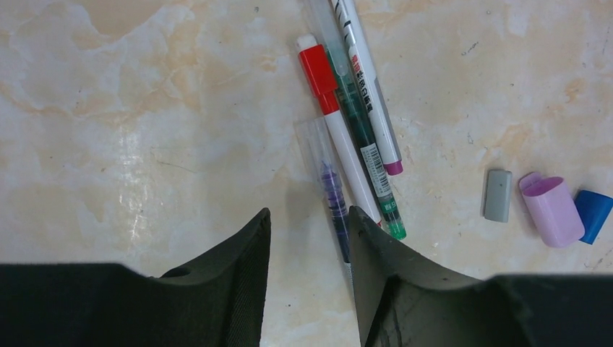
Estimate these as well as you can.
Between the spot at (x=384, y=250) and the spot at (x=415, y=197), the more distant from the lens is the spot at (x=415, y=197).
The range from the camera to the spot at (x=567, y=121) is 191 mm.
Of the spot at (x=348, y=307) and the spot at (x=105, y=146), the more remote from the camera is the spot at (x=348, y=307).
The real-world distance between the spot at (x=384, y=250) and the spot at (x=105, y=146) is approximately 150 mm.
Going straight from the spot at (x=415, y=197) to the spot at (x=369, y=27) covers 100 mm.
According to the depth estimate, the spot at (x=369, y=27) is 168 mm from the camera.
